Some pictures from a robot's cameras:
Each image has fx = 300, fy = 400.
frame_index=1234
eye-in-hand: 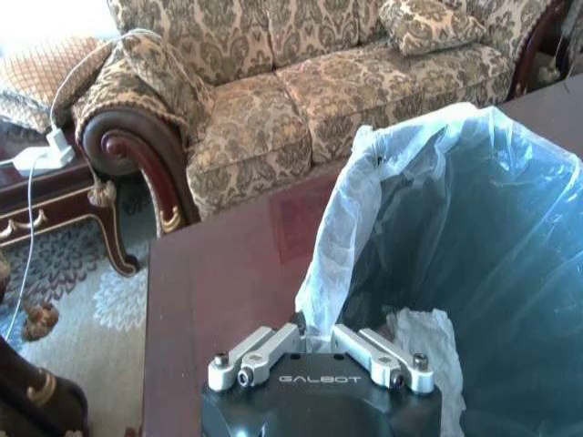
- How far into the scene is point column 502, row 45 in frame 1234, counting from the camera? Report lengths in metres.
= 1.48
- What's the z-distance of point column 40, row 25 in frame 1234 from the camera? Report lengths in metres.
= 1.55
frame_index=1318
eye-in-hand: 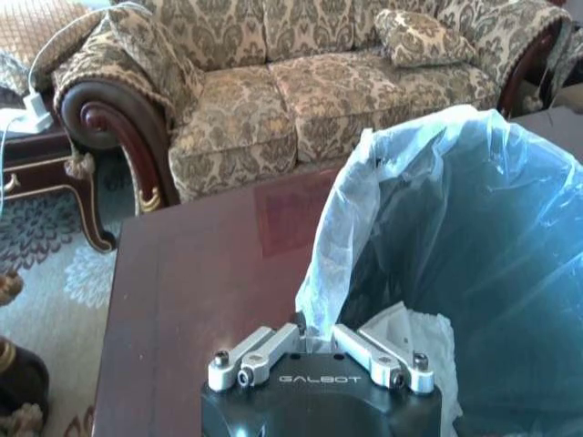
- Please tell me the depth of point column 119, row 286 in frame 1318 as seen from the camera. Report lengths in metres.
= 0.67
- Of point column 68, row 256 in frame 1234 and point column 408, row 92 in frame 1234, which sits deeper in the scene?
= point column 68, row 256 in frame 1234
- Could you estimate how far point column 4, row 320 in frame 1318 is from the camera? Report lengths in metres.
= 1.22
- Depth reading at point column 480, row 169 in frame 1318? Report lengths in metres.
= 0.27
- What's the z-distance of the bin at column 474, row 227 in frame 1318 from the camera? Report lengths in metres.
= 0.29
